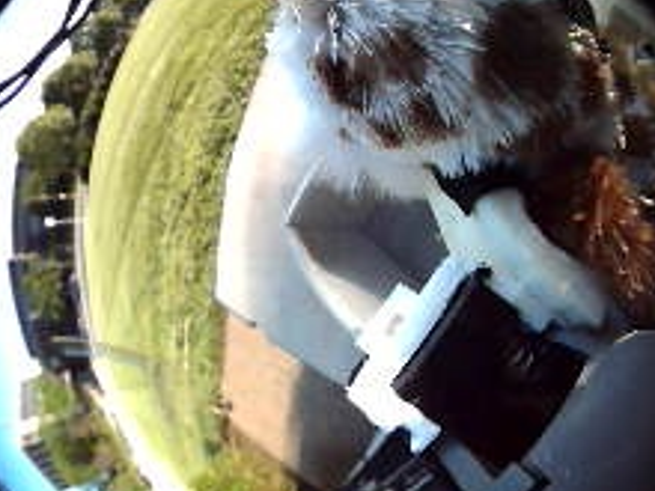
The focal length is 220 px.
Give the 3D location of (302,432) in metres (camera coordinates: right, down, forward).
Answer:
(-0.154, 1.128, 1.090)

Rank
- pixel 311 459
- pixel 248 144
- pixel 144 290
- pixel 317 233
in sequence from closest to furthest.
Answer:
pixel 317 233
pixel 248 144
pixel 311 459
pixel 144 290

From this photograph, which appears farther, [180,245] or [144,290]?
[144,290]

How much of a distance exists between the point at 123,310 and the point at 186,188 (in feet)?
9.799

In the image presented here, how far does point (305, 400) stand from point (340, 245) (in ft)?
3.938

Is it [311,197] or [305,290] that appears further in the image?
[305,290]

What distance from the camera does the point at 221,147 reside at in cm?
123.2

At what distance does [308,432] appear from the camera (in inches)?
42.09

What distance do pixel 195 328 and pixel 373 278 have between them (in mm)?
1814

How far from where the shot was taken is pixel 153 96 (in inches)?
78.96

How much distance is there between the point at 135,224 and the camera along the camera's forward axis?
2.183 meters

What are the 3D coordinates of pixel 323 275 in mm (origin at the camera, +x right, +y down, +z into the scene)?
(-3, 21, 158)

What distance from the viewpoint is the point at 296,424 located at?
110.7cm

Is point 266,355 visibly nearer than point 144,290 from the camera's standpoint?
Yes

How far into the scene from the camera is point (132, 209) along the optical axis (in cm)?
225.4

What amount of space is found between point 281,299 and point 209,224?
1157 millimetres

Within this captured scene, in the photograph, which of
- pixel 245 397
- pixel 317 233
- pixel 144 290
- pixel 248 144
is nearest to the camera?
pixel 317 233

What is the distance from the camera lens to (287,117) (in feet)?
1.152

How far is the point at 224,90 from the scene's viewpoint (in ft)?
4.049

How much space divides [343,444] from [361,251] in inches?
51.63

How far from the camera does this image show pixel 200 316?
1.456 m

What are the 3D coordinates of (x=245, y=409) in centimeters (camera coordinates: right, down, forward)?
(-60.4, 118.8, 134.5)

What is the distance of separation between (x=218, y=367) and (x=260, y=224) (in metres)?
1.574
